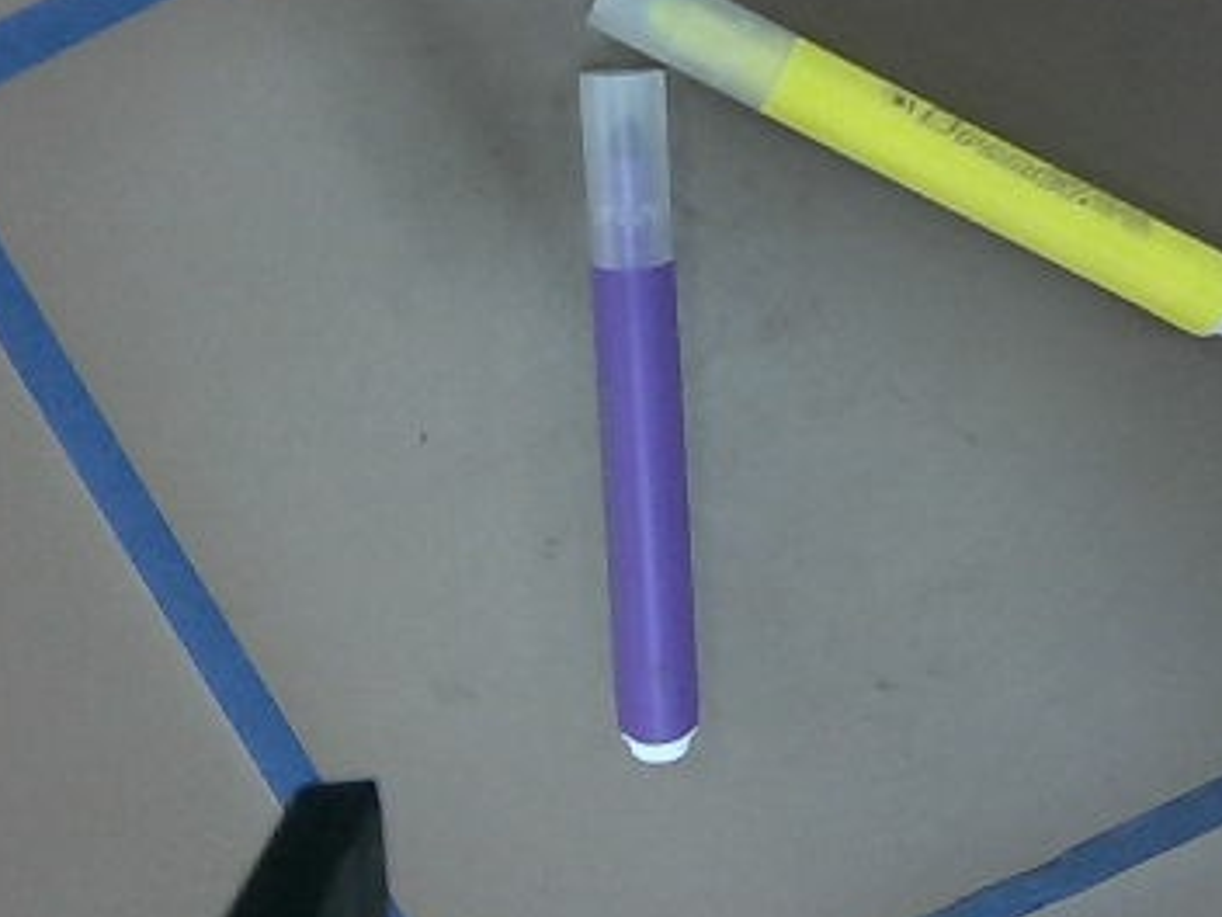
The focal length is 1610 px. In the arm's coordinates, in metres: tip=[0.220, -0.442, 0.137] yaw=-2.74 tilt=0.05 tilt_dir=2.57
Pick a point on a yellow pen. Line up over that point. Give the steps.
Yellow pen: pixel (821, 95)
Where the gripper would land: (792, 417)
Error right in the picture ≈ 0.006 m
Error up in the picture ≈ 0.063 m
Picture right, in the arm's axes = (cos(yaw), sin(yaw)) = (cos(-2.74), sin(-2.74)) = (-0.920, -0.391)
Picture up, in the arm's axes = (-sin(yaw), cos(yaw)) = (0.391, -0.920)
Move = error right × picture right + error up × picture up = 0.006 × (-0.920, -0.391) + 0.063 × (0.391, -0.920) = (0.019, -0.060) m
Goal = tip + move = (0.220, -0.442) + (0.019, -0.060) = (0.239, -0.502) m
Distance to move = √(0.019² + (-0.060)²) = 0.063 m
Lined up to begin with (within 0.02 m)? 0.063 ≥ 0.02, so no
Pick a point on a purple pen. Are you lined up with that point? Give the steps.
Purple pen: pixel (619, 102)
Where the gripper would land: (792, 417)
Error right in the picture ≈ -0.030 m
Error up in the picture ≈ 0.062 m
Picture right, in the arm's axes = (cos(yaw), sin(yaw)) = (cos(-2.74), sin(-2.74)) = (-0.920, -0.391)
Picture up, in the arm's axes = (-sin(yaw), cos(yaw)) = (0.391, -0.920)
Move = error right × picture right + error up × picture up = -0.030 × (-0.920, -0.391) + 0.062 × (0.391, -0.920) = (0.052, -0.045) m
Goal = tip + move = (0.220, -0.442) + (0.052, -0.045) = (0.272, -0.487) m
Distance to move = √(0.052² + (-0.045)²) = 0.069 m
Lined up (within 0.02 m)? 0.069 ≥ 0.02, so no
